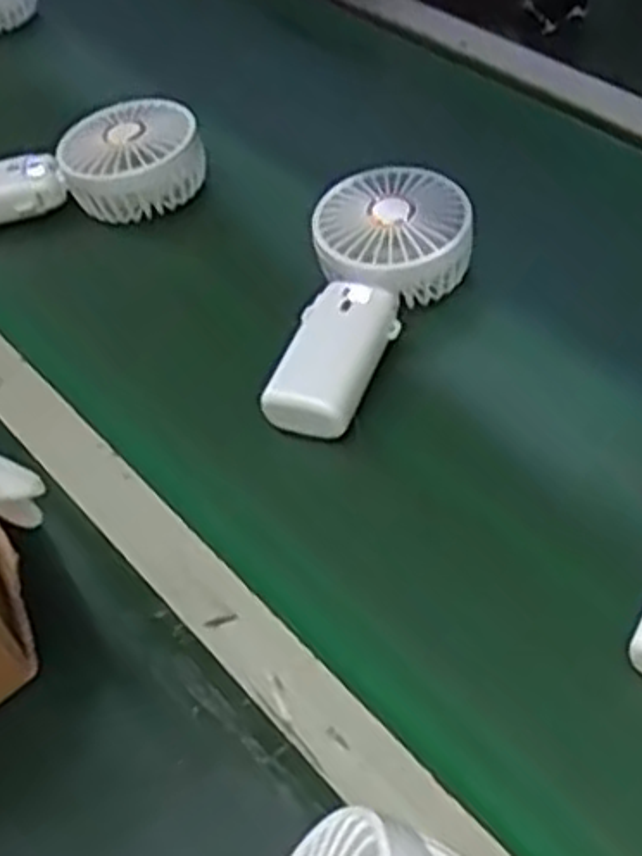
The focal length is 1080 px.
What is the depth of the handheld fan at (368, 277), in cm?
59.1
